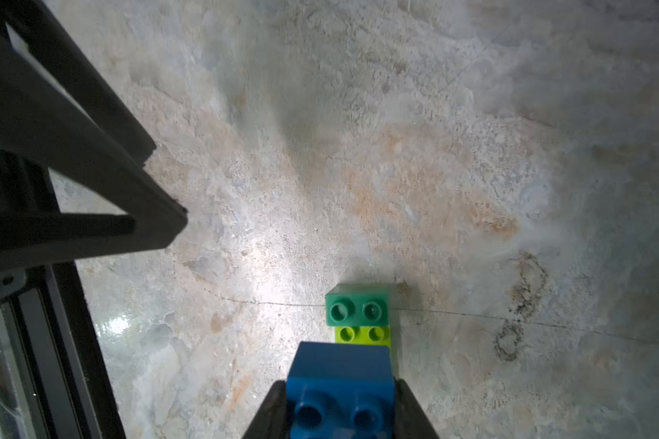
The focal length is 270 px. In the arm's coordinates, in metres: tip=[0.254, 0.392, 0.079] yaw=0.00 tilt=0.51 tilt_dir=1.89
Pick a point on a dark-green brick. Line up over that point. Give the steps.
Dark-green brick: at (357, 308)
Going straight down, the gripper lands at: (335, 395)
Error right in the picture: about 0.003 m
Error up in the picture: about 0.018 m
Picture right, in the arm's axes = (cos(yaw), sin(yaw)) = (cos(0.00), sin(0.00)) = (1.000, 0.000)
Picture up, in the arm's axes = (-sin(yaw), cos(yaw)) = (0.000, 1.000)
Move = error right * picture right + error up * picture up = 0.003 * (1.000, 0.000) + 0.018 * (0.000, 1.000) = (0.003, 0.018) m
New position = tip + move = (0.254, 0.392) + (0.003, 0.018) = (0.257, 0.410) m
Distance to move = sqrt(0.003^2 + 0.018^2) = 0.018 m
Lined up already (within 0.02 m)? 0.018 < 0.02, so yes
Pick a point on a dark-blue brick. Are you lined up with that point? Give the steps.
Dark-blue brick: at (338, 403)
Going straight down, the gripper lands at: (335, 395)
Error right in the picture: about 0.003 m
Error up in the picture: about 0.004 m
Picture right, in the arm's axes = (cos(yaw), sin(yaw)) = (cos(0.00), sin(0.00)) = (1.000, 0.000)
Picture up, in the arm's axes = (-sin(yaw), cos(yaw)) = (0.000, 1.000)
Move = error right * picture right + error up * picture up = 0.003 * (1.000, 0.000) + 0.004 * (0.000, 1.000) = (0.003, 0.004) m
New position = tip + move = (0.254, 0.392) + (0.003, 0.004) = (0.257, 0.396) m
Distance to move = sqrt(0.003^2 + 0.004^2) = 0.005 m
Lined up (within 0.02 m)? 0.005 < 0.02, so yes
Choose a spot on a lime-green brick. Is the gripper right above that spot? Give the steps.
Lime-green brick: at (363, 335)
Going straight down, the gripper lands at: (335, 395)
Error right in the picture: about 0.006 m
Error up in the picture: about 0.004 m
Picture right, in the arm's axes = (cos(yaw), sin(yaw)) = (cos(0.00), sin(0.00)) = (1.000, 0.000)
Picture up, in the arm's axes = (-sin(yaw), cos(yaw)) = (0.000, 1.000)
Move = error right * picture right + error up * picture up = 0.006 * (1.000, 0.000) + 0.004 * (0.000, 1.000) = (0.006, 0.004) m
New position = tip + move = (0.254, 0.392) + (0.006, 0.004) = (0.260, 0.396) m
Distance to move = sqrt(0.006^2 + 0.004^2) = 0.007 m
Lined up (within 0.02 m)? 0.007 < 0.02, so yes
